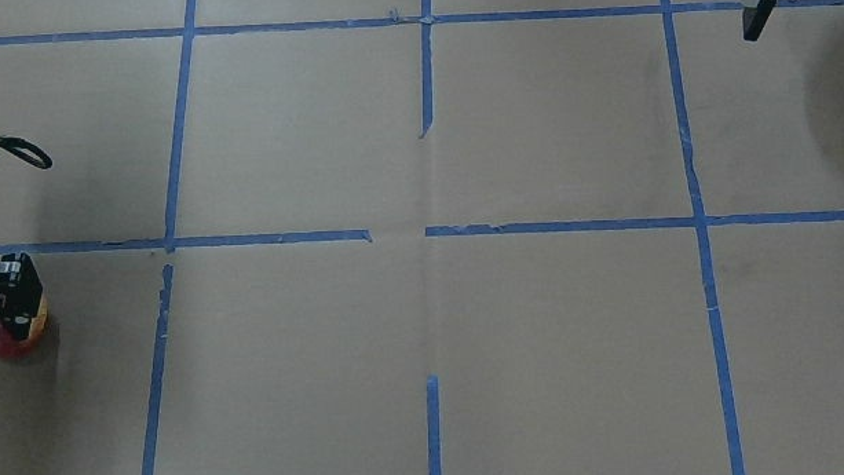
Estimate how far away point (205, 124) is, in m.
0.947
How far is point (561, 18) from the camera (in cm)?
97.8
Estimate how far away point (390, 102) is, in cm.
94.4
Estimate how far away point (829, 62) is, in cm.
93.7
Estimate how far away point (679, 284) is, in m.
0.848
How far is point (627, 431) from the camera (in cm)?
79.8
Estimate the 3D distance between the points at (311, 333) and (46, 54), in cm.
42.3
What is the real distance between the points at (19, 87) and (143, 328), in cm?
30.8
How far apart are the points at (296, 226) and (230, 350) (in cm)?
13.2
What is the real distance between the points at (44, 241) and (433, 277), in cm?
36.7
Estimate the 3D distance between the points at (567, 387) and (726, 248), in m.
0.196
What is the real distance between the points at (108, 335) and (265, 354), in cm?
14.6
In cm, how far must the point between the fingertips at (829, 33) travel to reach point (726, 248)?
33.5
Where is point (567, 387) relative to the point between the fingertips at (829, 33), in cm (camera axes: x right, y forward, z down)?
-10.7, 26.3, 24.2
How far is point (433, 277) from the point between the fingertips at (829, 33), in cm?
41.0
